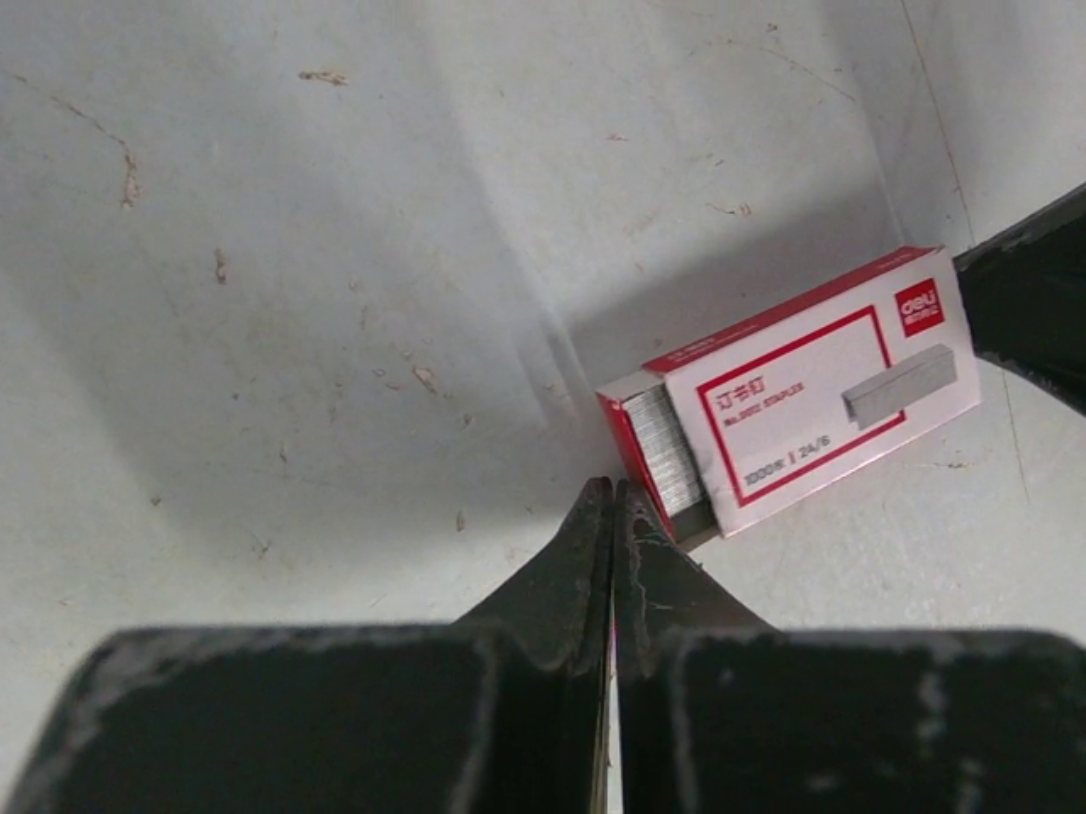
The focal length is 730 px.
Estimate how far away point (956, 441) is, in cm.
18.2
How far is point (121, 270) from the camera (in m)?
0.120
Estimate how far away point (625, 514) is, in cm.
12.1
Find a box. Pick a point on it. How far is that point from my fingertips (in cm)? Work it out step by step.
Where the fingertips would meet: at (613, 496), depth ~ 14.9 cm
Box: at (774, 406), depth ~ 14.3 cm
Forward = object depth - fingertip depth = 14.3 - 14.9 = -0.6 cm
Right of the fingertips ~ 3.2 cm
Down from the fingertips ~ -1.8 cm
Distance = sqrt(forward**2 + right**2 + down**2) = sqrt((-0.6)**2 + 3.2**2 + (-1.8)**2) = 3.7 cm
